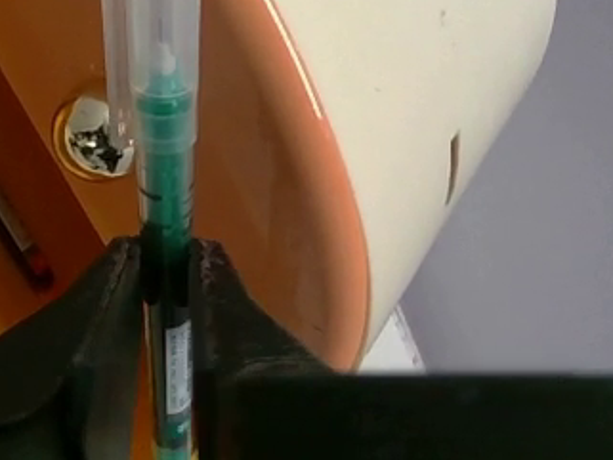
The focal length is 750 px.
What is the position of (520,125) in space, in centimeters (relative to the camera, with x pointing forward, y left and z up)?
(51.8, -14.0, 7.1)

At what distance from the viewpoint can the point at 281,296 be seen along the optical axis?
0.18m

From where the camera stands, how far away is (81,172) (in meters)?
0.16

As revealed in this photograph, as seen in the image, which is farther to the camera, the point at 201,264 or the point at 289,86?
the point at 289,86

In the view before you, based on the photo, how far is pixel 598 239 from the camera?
0.53 metres

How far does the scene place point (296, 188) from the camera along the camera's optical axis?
0.518 feet

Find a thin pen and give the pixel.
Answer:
(157, 144)

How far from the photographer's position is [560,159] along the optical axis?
0.52m

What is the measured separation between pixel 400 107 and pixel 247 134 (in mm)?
40

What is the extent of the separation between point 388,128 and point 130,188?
60 mm

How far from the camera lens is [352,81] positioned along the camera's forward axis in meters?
0.16

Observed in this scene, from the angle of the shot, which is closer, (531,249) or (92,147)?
(92,147)

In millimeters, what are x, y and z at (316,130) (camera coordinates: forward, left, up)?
(150, -2, 20)

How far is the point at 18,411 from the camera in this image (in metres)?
0.06

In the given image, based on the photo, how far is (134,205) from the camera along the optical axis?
0.17 meters

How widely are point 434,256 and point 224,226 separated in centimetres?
45.3

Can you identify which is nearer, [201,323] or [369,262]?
[201,323]

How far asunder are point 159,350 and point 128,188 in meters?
0.04
